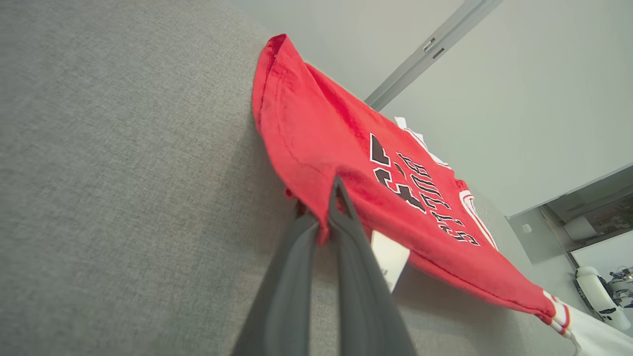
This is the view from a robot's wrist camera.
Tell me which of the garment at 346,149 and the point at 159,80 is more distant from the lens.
The garment at 346,149 sits farther back.

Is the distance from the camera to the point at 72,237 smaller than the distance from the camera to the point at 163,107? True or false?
true

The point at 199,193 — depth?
Its depth is about 15.3 cm.

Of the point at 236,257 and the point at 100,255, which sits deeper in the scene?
I'd go with the point at 236,257.

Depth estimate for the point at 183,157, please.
Close to 15.8 cm.

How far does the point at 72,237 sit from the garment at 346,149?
Around 19.3 cm.

